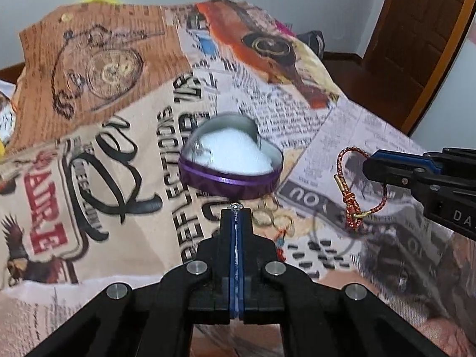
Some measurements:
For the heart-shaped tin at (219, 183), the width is 0.10 m.
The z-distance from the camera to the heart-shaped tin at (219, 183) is 0.24 m.
